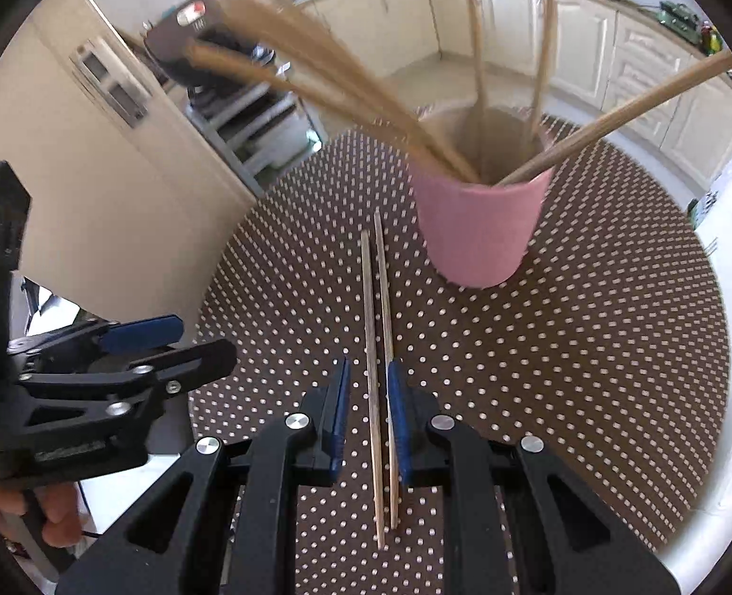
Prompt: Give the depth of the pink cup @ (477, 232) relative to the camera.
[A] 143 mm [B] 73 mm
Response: A

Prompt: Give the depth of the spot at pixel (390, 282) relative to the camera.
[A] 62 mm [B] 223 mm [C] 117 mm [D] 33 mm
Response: B

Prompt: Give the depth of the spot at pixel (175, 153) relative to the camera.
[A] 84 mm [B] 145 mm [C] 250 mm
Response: C

